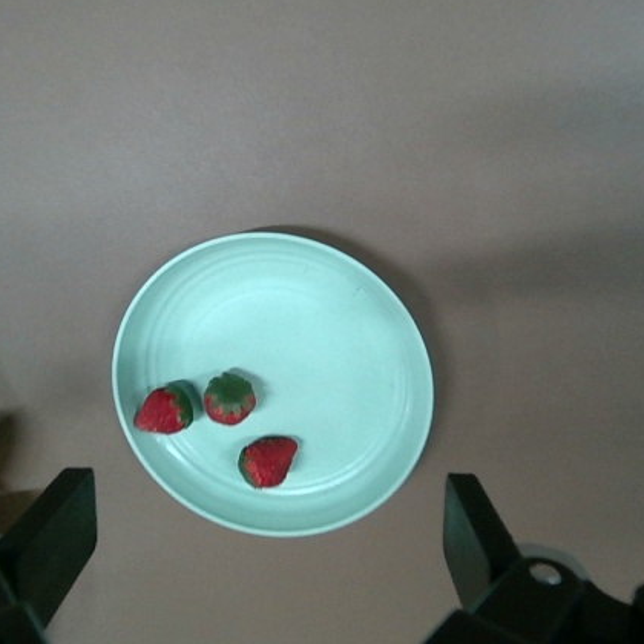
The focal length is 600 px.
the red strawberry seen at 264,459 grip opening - 3.1 cm
